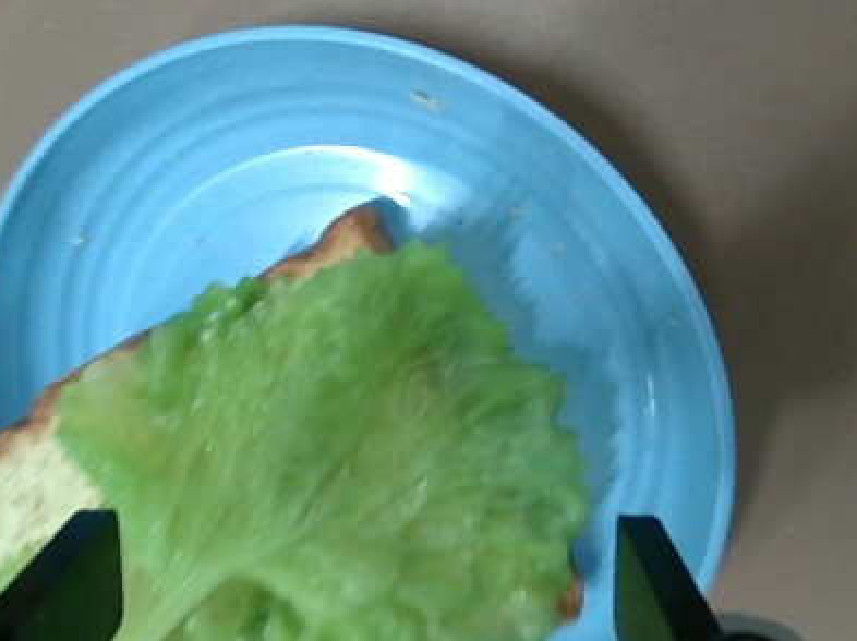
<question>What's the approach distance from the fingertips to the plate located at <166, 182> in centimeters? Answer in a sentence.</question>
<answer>The forward distance from the fingertips along the tool axis to the plate located at <166, 182> is 6.6 cm.</answer>
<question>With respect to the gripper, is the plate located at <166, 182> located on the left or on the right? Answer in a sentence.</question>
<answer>The lateral correction needed for the plate located at <166, 182> is to the left.</answer>
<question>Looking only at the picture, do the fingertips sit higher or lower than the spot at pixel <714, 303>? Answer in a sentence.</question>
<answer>In the picture, the fingertips appear lower than the spot at pixel <714, 303>.</answer>
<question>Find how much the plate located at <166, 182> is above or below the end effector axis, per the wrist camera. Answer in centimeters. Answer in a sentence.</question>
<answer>The up/down move of the end effector in its own frame that lines it up with the plate located at <166, 182> is 6.5 cm up.</answer>
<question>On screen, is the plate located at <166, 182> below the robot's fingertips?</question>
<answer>No.</answer>
